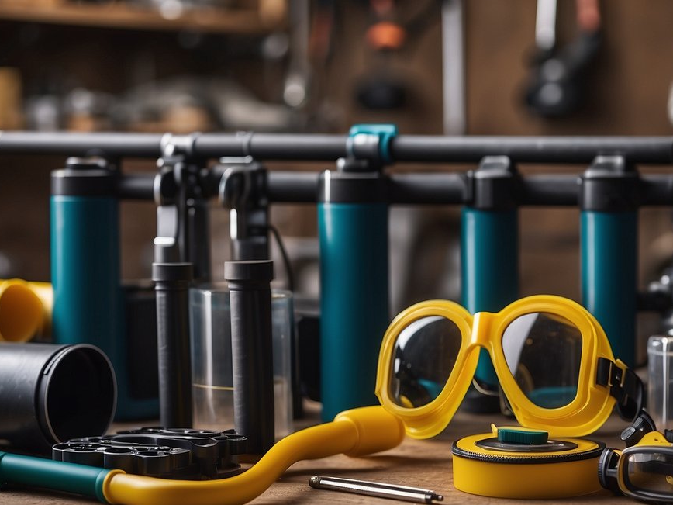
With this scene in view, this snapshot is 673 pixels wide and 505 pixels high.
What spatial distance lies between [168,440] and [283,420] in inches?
6.9

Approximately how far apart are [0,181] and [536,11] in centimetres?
162

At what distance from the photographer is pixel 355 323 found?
1052mm

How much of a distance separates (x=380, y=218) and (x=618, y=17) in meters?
2.26

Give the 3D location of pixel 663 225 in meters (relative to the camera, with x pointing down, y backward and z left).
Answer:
(-0.08, -3.04, -0.95)

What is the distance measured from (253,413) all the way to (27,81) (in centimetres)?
231

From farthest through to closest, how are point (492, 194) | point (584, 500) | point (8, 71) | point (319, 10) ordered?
1. point (319, 10)
2. point (8, 71)
3. point (492, 194)
4. point (584, 500)

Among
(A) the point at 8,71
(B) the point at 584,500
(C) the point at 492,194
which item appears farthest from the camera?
(A) the point at 8,71

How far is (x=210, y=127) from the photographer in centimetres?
278

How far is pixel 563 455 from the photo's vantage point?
2.61 feet

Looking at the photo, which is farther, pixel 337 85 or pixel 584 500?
pixel 337 85

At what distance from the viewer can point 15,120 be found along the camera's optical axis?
2637mm

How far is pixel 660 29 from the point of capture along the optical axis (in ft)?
10.00

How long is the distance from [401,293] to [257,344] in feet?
6.76

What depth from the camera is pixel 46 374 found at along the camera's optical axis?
943 mm

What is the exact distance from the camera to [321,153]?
1167 mm

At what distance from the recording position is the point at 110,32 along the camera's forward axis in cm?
298

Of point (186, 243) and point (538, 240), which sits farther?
point (538, 240)

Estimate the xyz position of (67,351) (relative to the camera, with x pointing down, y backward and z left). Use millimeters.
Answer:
(90, -968, 243)

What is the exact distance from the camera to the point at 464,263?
3.67 feet

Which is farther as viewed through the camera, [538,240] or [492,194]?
[538,240]

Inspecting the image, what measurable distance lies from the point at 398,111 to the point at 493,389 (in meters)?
2.22

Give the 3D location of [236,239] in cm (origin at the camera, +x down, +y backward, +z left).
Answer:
(-1, -106, 10)
